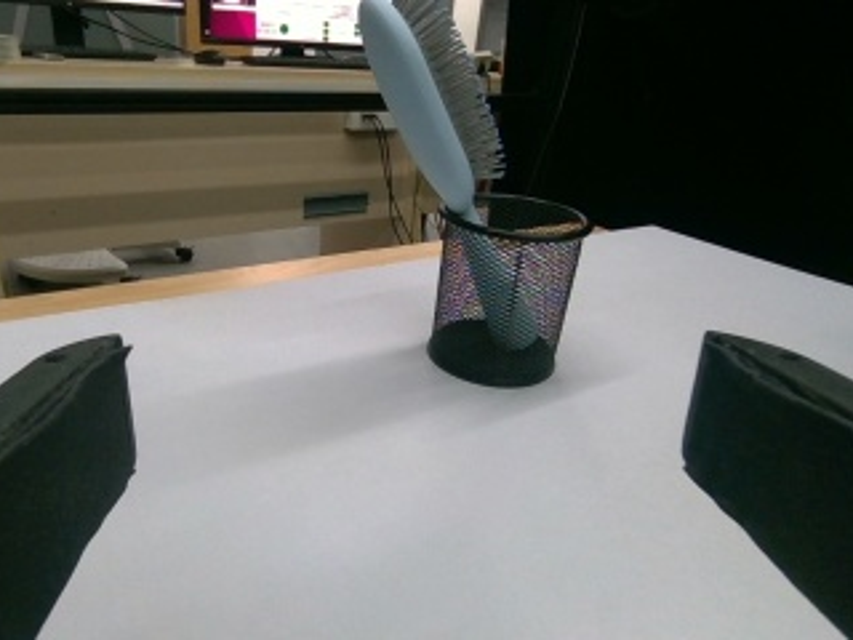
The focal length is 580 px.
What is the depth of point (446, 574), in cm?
22.3
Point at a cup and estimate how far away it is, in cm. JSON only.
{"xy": [510, 257], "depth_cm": 31.6}
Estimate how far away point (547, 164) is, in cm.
153.2
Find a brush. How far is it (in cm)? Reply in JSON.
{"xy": [419, 60], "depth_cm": 26.9}
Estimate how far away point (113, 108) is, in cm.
101.8
